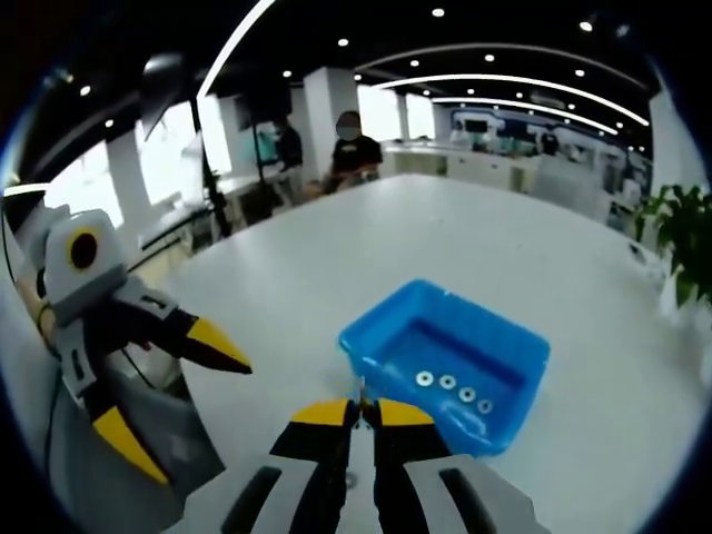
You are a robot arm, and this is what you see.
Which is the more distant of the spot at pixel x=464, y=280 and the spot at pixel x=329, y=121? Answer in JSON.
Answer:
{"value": "spot at pixel x=329, y=121"}
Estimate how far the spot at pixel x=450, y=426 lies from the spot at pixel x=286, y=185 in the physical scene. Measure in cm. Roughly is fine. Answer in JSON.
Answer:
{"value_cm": 229}
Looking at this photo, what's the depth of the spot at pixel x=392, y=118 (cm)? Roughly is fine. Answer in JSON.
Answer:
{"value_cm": 451}
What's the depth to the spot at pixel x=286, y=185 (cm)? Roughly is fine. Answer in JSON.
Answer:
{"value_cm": 202}
